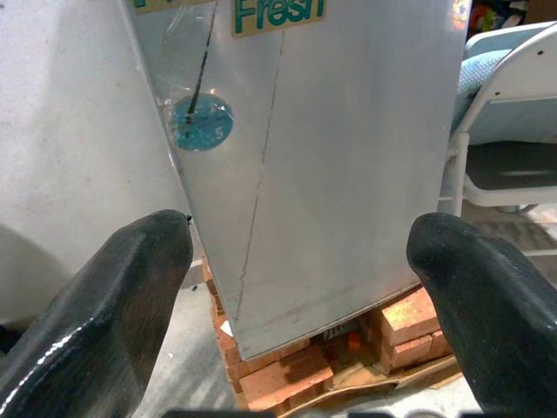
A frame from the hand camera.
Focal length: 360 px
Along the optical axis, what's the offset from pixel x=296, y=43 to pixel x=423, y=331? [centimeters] around 35.5 cm
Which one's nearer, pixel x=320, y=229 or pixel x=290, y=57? pixel x=290, y=57
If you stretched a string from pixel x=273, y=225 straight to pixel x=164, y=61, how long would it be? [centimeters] around 26.2 cm
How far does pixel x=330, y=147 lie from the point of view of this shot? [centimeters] around 49.3 cm
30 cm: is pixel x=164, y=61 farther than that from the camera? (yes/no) yes
